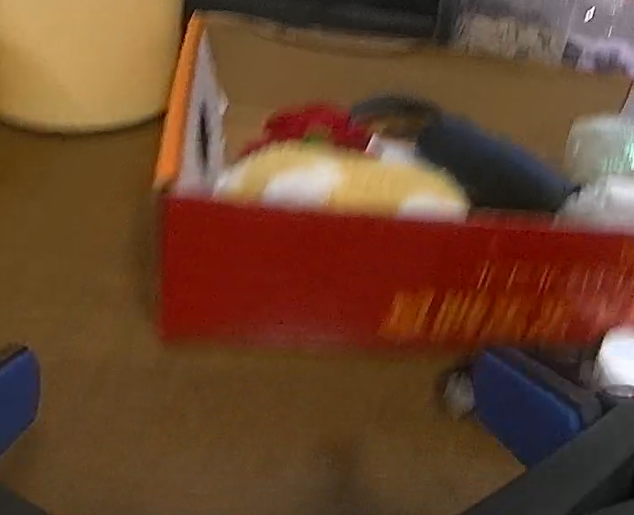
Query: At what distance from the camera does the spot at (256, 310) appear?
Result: Somewhere near 0.254m.
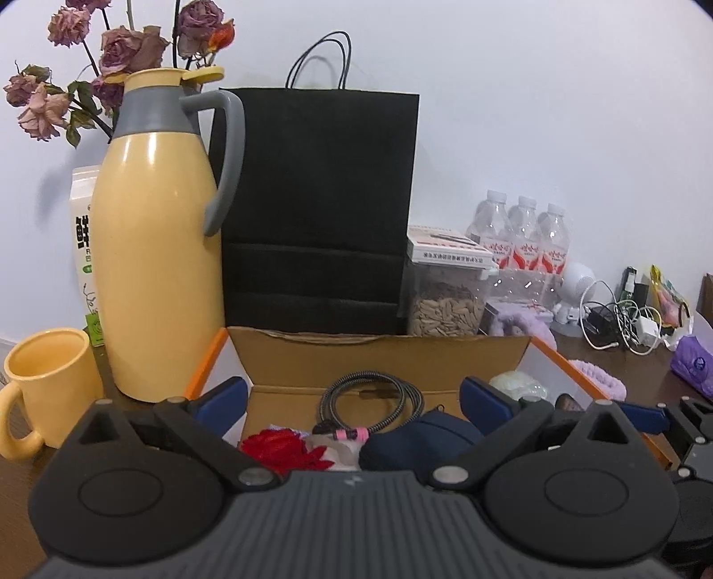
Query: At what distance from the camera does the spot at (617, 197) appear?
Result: Somewhere near 0.511m.
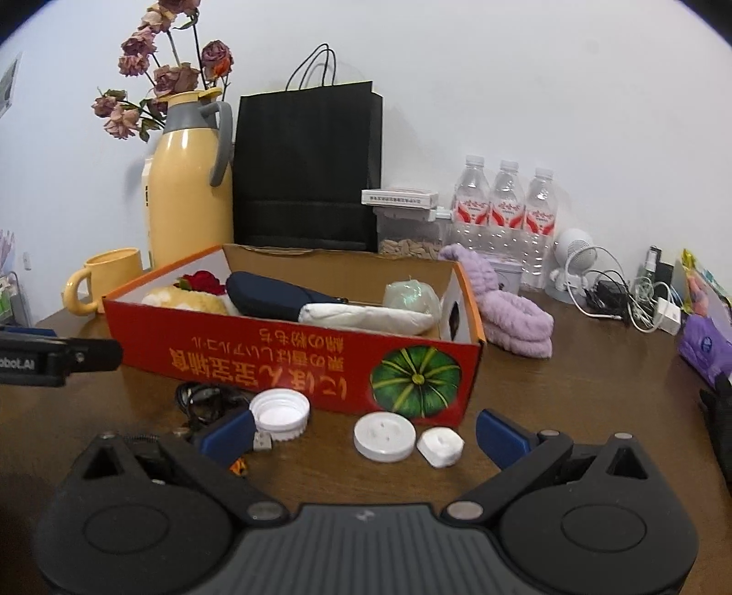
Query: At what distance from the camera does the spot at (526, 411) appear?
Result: Somewhere near 0.253m.
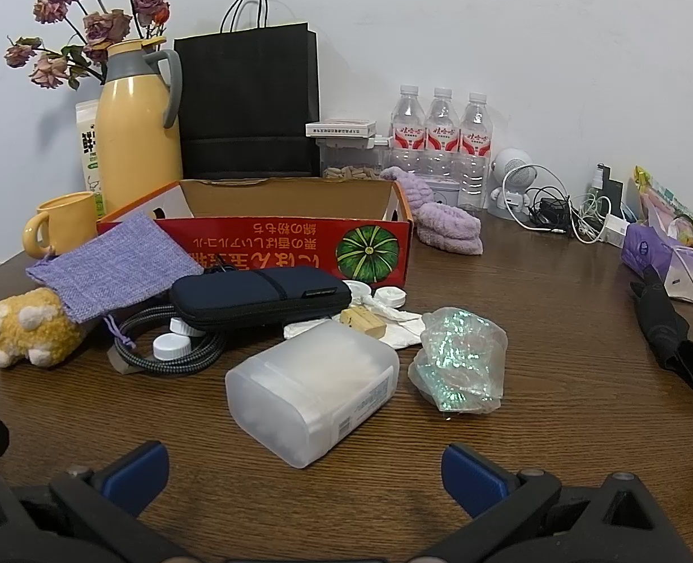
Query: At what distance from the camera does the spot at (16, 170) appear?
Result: Somewhere near 0.832m.
